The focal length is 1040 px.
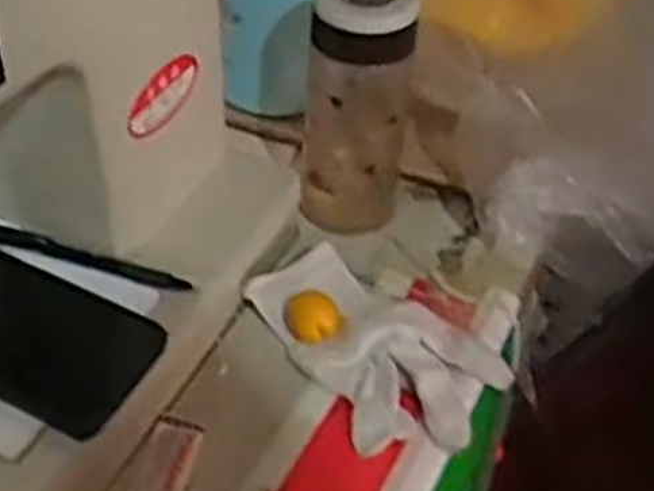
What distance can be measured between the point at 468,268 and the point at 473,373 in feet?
0.315

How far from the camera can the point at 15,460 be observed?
0.506 m

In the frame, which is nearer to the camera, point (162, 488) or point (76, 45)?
point (162, 488)

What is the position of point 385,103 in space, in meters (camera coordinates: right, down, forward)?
(0.039, -0.094, 0.685)

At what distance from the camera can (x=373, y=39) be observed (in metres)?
0.620

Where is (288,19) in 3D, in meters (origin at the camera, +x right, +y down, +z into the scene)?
(-0.027, -0.161, 0.735)

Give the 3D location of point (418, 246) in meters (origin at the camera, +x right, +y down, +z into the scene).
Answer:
(0.062, 0.001, 0.712)

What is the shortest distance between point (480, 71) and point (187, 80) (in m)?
0.205

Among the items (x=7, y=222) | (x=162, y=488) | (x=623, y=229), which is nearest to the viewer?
(x=162, y=488)

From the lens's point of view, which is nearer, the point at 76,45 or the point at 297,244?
the point at 76,45

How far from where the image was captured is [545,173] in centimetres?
65.7

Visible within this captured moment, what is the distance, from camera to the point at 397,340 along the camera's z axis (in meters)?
0.616

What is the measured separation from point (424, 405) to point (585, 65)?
312mm

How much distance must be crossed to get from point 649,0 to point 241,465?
24.62 inches

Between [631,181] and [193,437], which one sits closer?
[193,437]

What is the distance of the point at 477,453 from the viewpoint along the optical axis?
603mm

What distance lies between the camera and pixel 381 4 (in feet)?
2.040

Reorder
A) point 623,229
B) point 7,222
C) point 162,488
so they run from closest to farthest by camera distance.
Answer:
point 162,488 → point 7,222 → point 623,229

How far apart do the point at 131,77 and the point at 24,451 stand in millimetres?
250

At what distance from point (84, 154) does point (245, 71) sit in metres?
0.222

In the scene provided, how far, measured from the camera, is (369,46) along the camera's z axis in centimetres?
62.4

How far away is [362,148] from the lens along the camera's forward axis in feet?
2.310

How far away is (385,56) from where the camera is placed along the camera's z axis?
627mm
